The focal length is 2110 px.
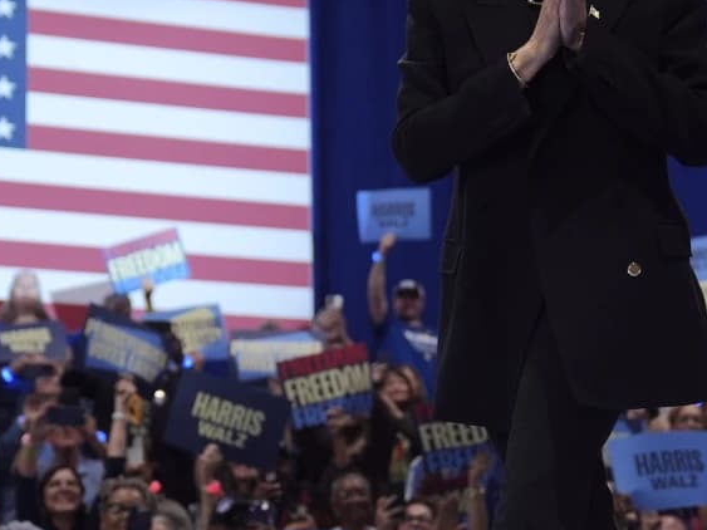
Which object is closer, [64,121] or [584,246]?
[584,246]

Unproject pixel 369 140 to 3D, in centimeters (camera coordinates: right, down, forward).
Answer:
(10, -76, 1283)

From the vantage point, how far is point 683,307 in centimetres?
225

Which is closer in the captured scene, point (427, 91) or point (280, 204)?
point (427, 91)

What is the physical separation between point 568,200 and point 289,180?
1005cm

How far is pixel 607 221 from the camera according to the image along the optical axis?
2244 millimetres

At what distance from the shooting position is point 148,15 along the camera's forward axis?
39.7ft

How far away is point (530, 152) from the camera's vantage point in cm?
227

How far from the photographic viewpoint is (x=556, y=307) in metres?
2.21

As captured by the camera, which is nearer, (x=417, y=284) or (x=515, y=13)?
(x=515, y=13)

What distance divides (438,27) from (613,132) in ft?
0.76

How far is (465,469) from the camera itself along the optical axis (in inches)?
300

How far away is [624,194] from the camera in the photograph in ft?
7.42

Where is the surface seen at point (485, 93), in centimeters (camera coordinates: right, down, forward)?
(14, -18, 222)

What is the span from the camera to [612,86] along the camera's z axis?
2.22 m

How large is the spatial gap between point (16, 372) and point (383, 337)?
3446mm

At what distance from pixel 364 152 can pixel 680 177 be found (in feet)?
6.91

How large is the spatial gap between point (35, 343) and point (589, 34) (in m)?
6.29

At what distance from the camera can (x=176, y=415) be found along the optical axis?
7378 mm

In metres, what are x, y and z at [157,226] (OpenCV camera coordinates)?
(-1.10, -0.21, 11.77)

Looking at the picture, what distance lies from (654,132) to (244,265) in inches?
385
